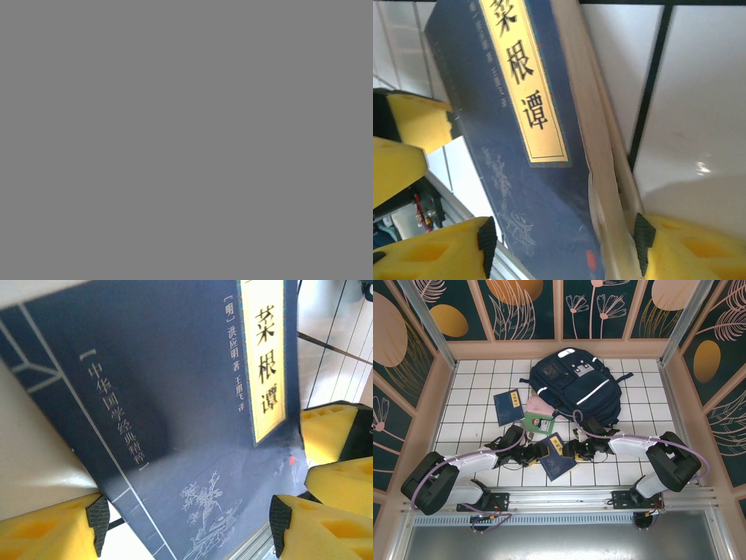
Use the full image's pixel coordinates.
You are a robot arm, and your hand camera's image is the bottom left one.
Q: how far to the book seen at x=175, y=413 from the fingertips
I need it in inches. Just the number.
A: 1.5
